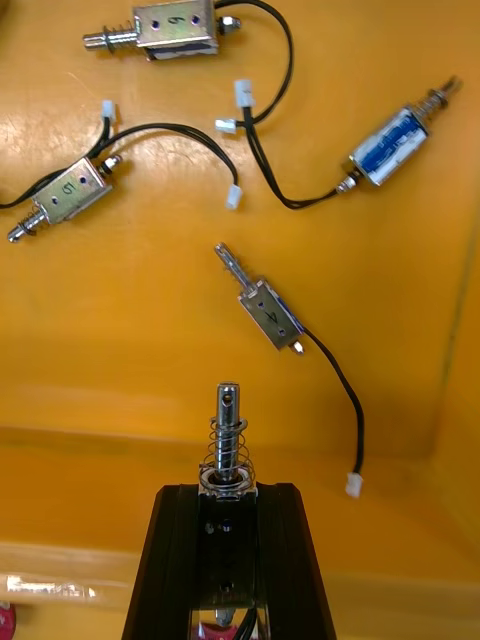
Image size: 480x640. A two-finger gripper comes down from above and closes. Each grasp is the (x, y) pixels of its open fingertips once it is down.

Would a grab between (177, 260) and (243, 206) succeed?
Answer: No

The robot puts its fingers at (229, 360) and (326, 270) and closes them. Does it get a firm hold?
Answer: Yes

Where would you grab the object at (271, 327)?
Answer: [[223, 315], [289, 265]]

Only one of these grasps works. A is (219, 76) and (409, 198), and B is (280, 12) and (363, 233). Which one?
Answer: A

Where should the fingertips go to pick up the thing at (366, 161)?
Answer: [[347, 107], [352, 223]]

